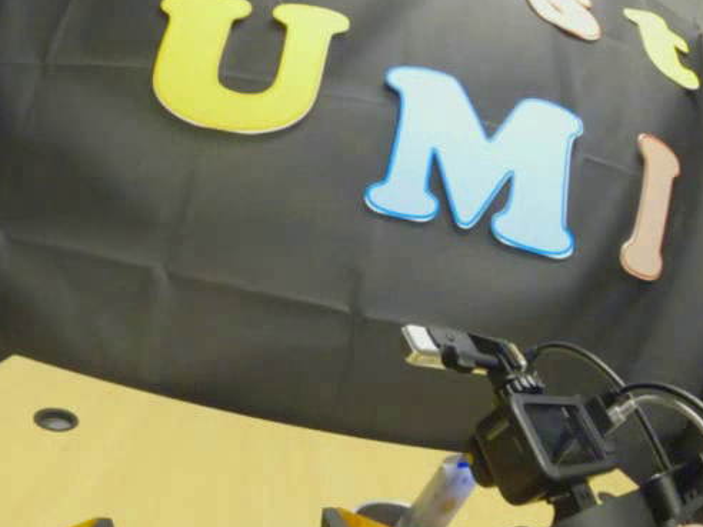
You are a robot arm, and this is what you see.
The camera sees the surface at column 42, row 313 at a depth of 27.7 in.
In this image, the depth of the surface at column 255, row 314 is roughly 31.4 in.
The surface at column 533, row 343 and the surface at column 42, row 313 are 38.1 in apart.
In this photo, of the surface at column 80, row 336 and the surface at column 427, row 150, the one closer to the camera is the surface at column 80, row 336.
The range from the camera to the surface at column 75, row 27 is 28.0 in.
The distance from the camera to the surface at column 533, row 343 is 34.5 in.
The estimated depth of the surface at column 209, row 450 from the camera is 21.6 in.
